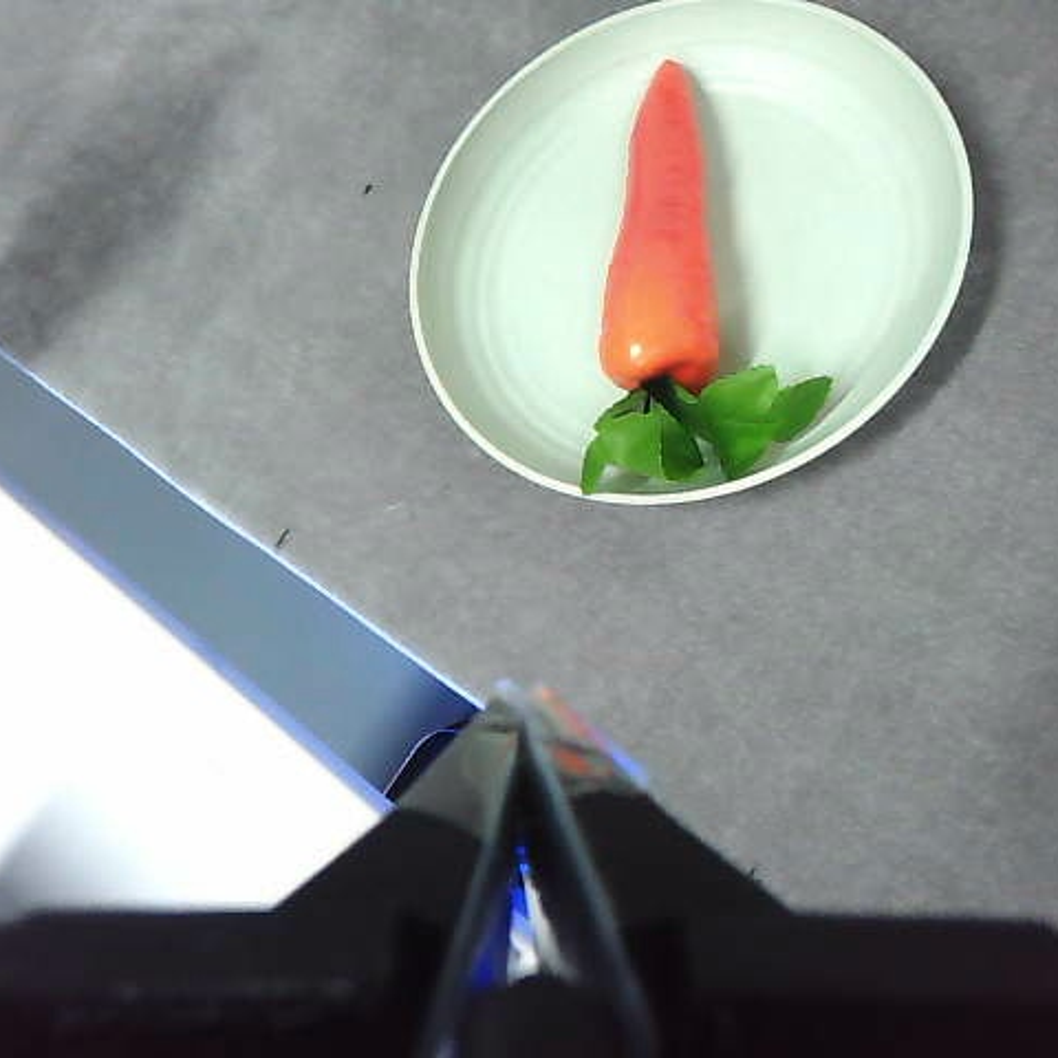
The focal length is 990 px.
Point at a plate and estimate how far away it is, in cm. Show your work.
Position in the image: (838, 159)
Endpoints: (413, 252), (966, 252)
Size in the image = 966 − 413 = 553 px
Physical size ≈ 19.7 cm
Distance from the camera = focal length × physical size ÷ size in the image = 990 × 19.7 ÷ 553 = 35.3 cm
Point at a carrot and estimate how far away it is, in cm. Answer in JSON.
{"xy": [686, 417], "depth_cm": 33.5}
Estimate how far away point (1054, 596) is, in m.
0.307
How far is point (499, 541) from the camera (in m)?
0.374
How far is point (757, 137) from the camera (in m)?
0.377
